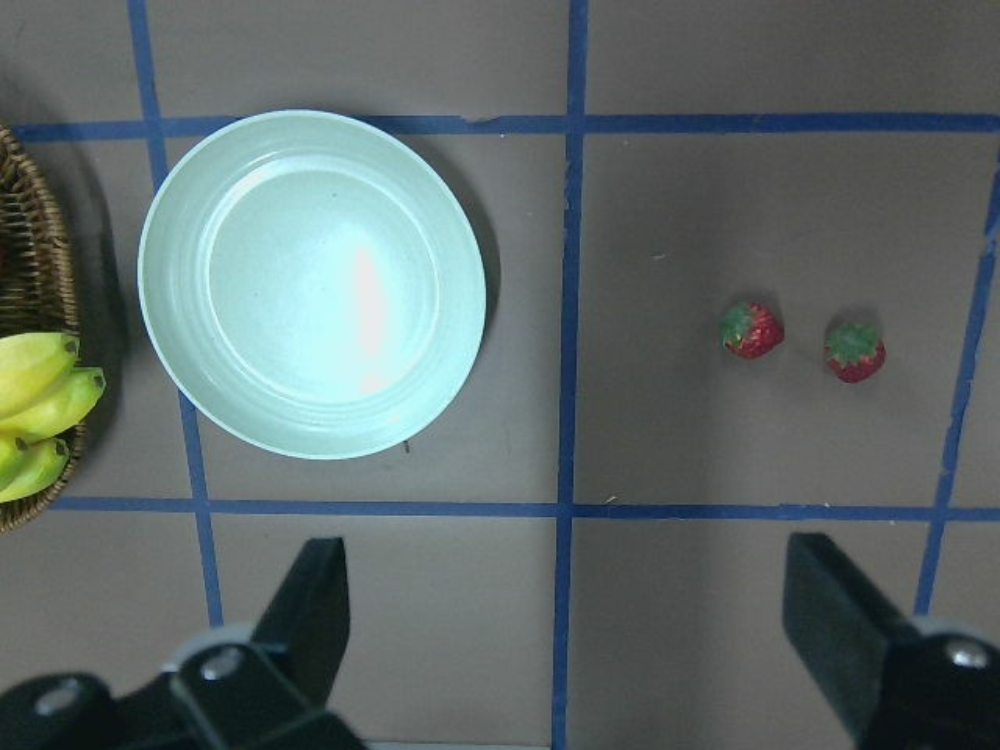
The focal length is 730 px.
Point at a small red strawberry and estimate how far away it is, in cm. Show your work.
Pixel: (752, 332)
Opposite edges: (732, 306), (764, 352)
Span in pixels = sqrt((764 - 732)^2 + (352 - 306)^2) = 56 px
Actual span ≈ 3.2 cm
Depth = focal length * actual span / span in pixels = 730 * 3.2 / 56 = 41.7 cm
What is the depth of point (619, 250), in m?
0.424
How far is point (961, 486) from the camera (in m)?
0.458
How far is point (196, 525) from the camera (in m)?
0.485
